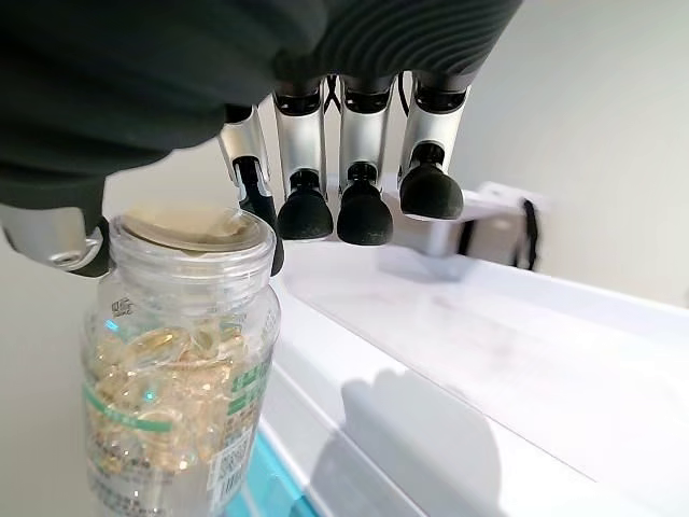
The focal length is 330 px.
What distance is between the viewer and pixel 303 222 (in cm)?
9.9

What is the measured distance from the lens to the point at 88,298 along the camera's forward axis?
0.53 metres
